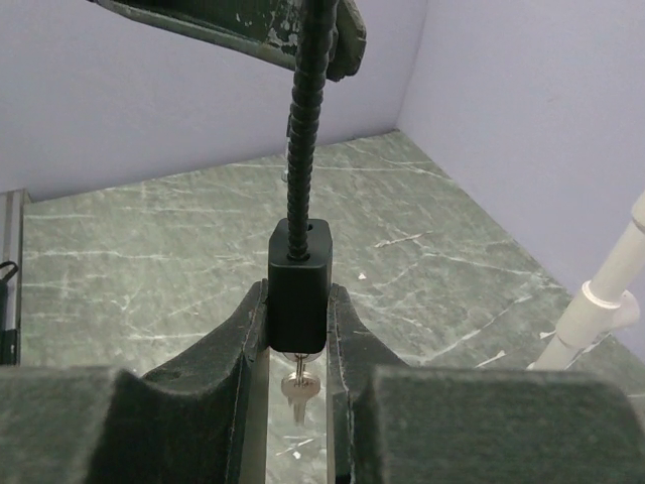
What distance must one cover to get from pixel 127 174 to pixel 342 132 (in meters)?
0.415

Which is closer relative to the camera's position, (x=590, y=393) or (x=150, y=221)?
(x=590, y=393)

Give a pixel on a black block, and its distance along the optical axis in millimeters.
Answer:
(298, 285), 122 millimeters

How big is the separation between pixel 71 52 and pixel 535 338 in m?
0.740

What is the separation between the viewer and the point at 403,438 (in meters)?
0.031

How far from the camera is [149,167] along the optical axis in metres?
0.761

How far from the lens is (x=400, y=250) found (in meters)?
0.672

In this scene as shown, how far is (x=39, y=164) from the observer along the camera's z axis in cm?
68.1

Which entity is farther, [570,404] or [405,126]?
[405,126]

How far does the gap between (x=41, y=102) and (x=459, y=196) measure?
678 millimetres

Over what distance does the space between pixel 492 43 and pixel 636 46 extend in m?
0.221

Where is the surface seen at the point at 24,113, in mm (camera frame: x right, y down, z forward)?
(-432, -186, 624)

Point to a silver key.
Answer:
(296, 386)

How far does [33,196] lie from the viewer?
710mm

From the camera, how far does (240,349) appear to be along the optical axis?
0.293ft

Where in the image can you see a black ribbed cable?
(299, 121)

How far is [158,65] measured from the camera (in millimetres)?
655

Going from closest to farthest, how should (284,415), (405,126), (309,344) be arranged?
(309,344) < (284,415) < (405,126)

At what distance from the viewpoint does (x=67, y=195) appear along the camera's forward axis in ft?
2.399

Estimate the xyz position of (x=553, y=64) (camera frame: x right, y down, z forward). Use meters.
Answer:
(0.313, -0.241, 0.588)
